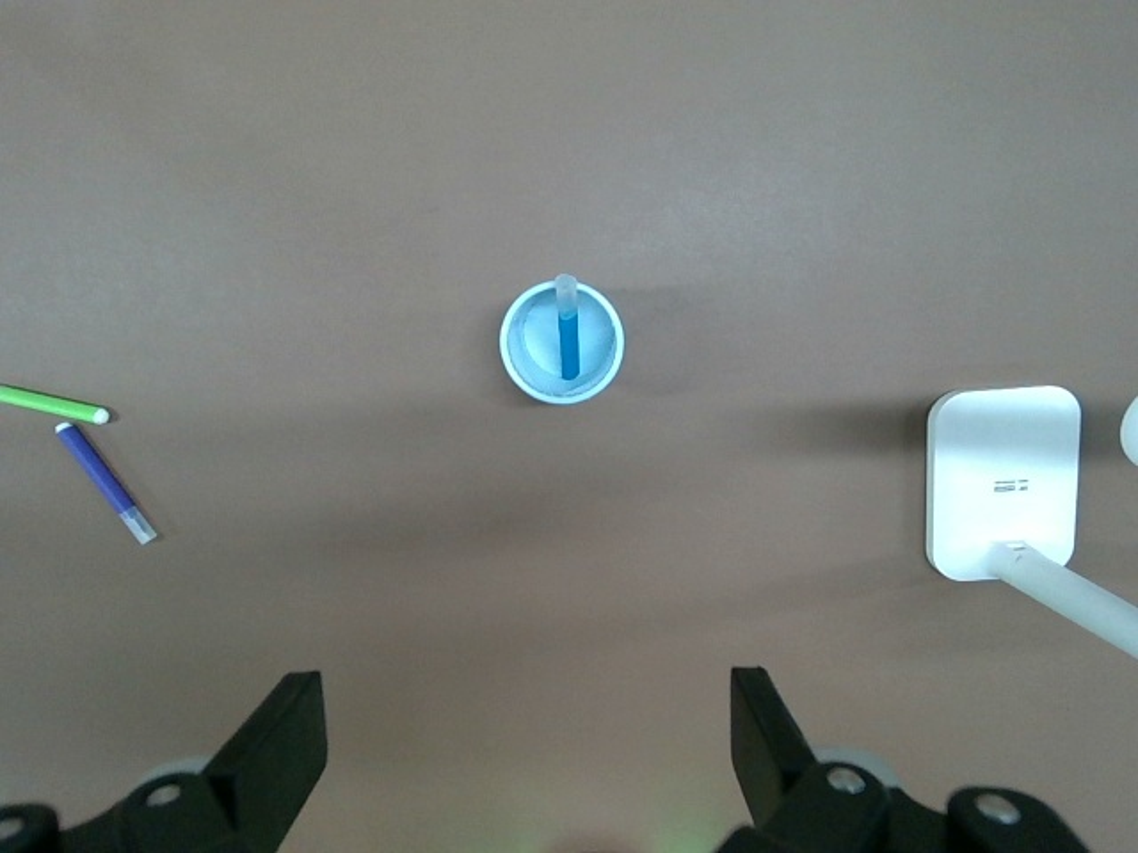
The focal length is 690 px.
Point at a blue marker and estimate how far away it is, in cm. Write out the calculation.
Location: (68, 434)
Edges: (62, 423), (151, 540)
Apparent size = √((151 − 62)² + (540 − 423)²) = 147 px
Physical size ≈ 13.4 cm
Depth = focal length × physical size / apparent size = 690 × 13.4 / 147 = 62.9 cm
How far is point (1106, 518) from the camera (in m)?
0.595
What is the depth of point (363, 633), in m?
0.657
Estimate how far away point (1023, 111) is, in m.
0.540
